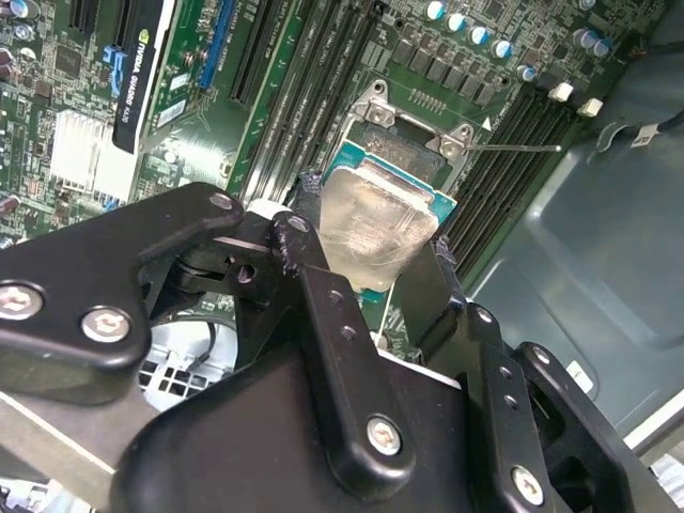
Is it the case that point column 419, row 146 lies farther from the camera than the cpu near column 376, row 227?
[A] No
[B] Yes
[B]
Point column 87, row 48 to the cpu near column 376, row 227, how far?
[A] 18.6 cm
[B] 39.7 cm
[A]
Hey, which is nearer the camera, point column 247, row 315 or point column 66, row 16?
[A] point column 247, row 315
[B] point column 66, row 16
[A]
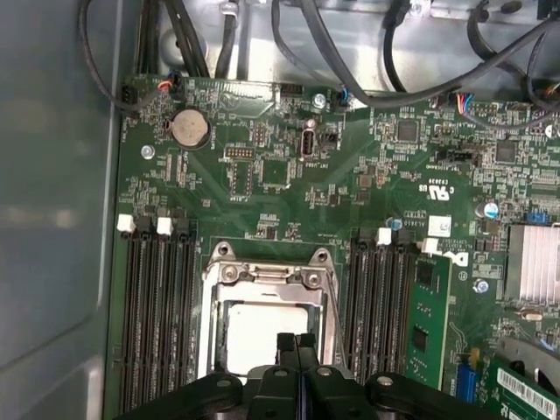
The cover near column 266, row 274 to point column 161, row 67, how far?
[A] 27.5 cm
[B] 14.0 cm
[B]
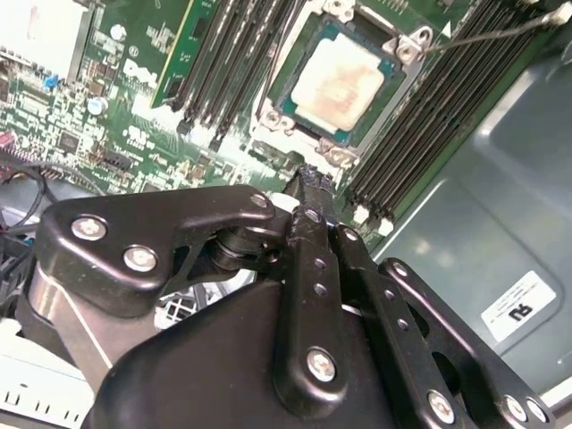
The cpu near column 340, row 82 to point column 203, row 259, how far?
[A] 8.0 cm
[B] 14.1 cm
[B]
